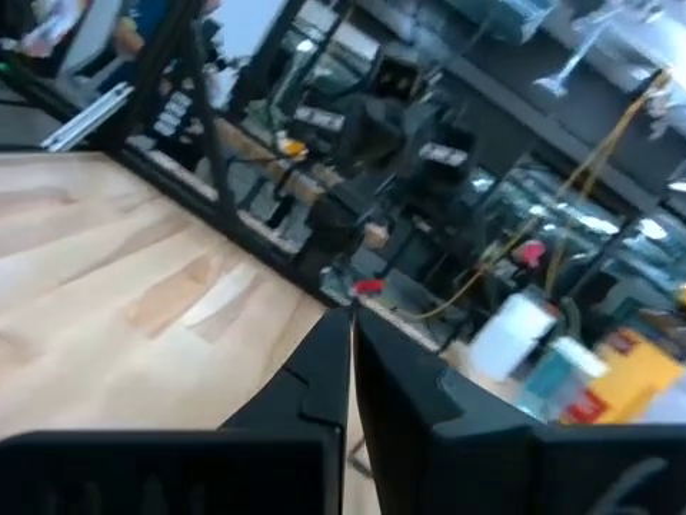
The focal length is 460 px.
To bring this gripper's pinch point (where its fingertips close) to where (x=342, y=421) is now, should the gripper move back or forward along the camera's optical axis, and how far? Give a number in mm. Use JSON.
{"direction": "back", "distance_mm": 48}

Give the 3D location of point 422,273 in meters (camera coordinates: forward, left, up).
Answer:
(4.405, -0.731, -0.152)

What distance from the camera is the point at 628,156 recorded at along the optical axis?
13.974 ft

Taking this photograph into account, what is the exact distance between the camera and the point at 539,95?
13.977ft

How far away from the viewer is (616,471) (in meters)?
0.036

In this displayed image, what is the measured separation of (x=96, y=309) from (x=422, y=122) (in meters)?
0.333

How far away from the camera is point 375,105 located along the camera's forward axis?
0.433 m

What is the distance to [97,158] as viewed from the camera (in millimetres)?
664

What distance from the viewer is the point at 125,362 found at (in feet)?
1.132

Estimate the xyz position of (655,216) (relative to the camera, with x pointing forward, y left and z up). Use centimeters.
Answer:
(427.1, -276.1, 36.1)

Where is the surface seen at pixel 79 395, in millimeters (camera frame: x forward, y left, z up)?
(293, 172, -90)

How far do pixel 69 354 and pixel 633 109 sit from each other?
487.7 centimetres

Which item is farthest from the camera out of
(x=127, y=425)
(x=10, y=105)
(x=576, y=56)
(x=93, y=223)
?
(x=576, y=56)

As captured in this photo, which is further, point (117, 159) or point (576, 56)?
point (576, 56)

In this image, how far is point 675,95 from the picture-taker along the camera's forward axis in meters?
3.994

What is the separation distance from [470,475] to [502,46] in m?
4.844

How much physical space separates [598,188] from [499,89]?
1255 mm

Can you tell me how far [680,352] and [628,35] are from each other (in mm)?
4186

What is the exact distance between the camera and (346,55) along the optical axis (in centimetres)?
410.2

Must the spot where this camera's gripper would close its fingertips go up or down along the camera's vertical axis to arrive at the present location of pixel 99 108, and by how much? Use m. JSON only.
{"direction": "up", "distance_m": 0.232}

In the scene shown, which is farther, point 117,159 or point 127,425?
point 117,159

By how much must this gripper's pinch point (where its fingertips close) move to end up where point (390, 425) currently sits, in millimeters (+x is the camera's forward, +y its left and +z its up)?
(-34, -4, -9)

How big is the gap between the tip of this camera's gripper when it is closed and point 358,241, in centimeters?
59.6

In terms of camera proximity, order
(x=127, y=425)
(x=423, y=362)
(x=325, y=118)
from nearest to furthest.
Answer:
(x=423, y=362) → (x=127, y=425) → (x=325, y=118)

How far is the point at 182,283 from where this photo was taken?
50.3 cm

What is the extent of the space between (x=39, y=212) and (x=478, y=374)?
431mm

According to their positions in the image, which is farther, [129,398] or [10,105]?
[10,105]
